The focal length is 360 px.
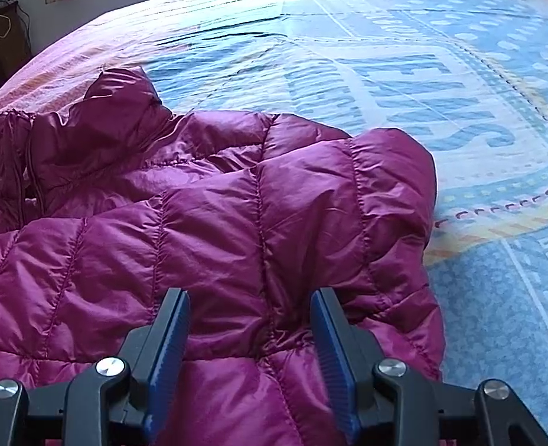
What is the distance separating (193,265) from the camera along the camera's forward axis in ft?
0.50

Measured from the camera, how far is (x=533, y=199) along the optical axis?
16.1 cm

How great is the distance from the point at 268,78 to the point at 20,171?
21.6 centimetres

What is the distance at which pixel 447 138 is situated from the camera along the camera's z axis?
8.24 inches

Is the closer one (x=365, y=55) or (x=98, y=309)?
(x=98, y=309)

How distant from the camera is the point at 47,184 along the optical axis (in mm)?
207

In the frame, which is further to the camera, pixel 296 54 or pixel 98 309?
pixel 296 54

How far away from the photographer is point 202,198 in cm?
17.6

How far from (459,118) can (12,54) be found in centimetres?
228.1

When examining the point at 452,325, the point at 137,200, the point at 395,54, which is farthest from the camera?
the point at 395,54

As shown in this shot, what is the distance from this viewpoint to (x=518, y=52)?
309 millimetres

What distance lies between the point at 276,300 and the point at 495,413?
0.320 feet

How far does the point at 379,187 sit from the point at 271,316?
68mm

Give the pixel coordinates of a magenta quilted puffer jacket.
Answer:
[149,244]

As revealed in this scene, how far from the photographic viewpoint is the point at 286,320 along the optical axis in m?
0.14

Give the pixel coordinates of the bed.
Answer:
(540,161)

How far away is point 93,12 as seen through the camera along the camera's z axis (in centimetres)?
157.3

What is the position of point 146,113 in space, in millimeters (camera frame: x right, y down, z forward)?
(-88, -76, 234)

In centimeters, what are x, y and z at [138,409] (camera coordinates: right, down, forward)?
(-2.7, 3.9, 6.5)
